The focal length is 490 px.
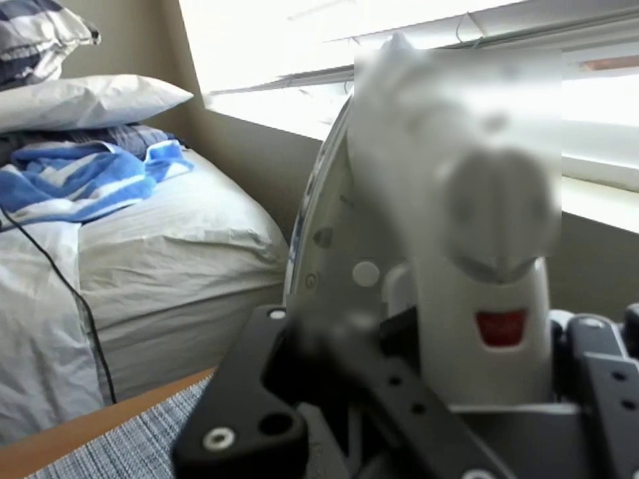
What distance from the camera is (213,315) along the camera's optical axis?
28.51 inches

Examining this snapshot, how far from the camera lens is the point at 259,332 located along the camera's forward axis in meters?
0.125

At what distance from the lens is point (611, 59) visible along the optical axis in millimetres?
339

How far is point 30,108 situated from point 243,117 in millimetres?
467

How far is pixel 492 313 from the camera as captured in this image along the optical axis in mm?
109

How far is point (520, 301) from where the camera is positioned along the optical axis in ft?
0.356

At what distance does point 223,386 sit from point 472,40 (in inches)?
16.46

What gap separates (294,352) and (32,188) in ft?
3.225

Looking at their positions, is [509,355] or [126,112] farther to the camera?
[126,112]

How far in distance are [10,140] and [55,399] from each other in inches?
29.00

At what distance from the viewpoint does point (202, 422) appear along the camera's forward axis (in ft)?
0.308

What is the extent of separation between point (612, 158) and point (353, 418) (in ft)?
1.340

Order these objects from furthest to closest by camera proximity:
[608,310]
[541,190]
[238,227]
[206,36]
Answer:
[206,36], [238,227], [608,310], [541,190]

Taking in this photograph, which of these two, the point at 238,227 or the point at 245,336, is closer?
the point at 245,336

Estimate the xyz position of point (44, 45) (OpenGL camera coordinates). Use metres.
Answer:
(-0.660, 0.469, -1.247)

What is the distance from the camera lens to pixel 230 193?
37.47 inches

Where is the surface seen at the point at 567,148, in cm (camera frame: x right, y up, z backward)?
(23.7, 8.8, -44.9)

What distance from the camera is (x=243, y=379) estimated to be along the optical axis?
0.106 meters

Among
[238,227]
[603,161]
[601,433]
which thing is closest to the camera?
[601,433]

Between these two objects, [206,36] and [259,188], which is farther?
[206,36]

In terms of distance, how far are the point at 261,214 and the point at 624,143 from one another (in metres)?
0.568

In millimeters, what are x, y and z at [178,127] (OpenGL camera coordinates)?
(-525, 422, -1894)

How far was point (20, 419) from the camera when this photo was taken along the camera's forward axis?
609 mm
